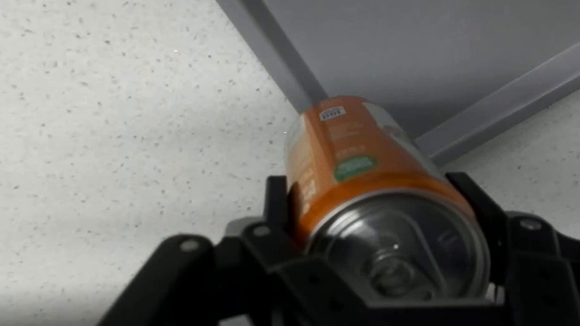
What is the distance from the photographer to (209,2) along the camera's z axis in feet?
0.896

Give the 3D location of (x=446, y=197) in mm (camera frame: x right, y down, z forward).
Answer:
(44, 10, 130)

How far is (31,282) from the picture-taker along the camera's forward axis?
36.4cm

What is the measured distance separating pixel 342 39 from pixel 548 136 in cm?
16.4

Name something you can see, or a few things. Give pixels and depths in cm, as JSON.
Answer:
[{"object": "grey tray", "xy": [410, 11], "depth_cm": 27.8}, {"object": "can", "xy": [354, 149], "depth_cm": 15.1}]

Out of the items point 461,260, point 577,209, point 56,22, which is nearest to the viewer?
point 461,260

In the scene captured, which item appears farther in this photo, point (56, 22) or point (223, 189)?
point (223, 189)

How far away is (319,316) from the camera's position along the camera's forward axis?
0.273 ft

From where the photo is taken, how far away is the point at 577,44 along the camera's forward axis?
292 millimetres

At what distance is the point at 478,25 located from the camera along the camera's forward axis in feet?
0.931

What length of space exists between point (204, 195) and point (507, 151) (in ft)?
0.721

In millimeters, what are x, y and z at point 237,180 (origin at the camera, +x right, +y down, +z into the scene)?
(-38, 13, 330)

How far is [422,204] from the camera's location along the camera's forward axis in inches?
5.11

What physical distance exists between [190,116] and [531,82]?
22.4 cm

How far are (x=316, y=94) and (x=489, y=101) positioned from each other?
11.6 cm

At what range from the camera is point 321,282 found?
0.093 m

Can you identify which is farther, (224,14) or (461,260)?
(224,14)

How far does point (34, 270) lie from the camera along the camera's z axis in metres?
0.359
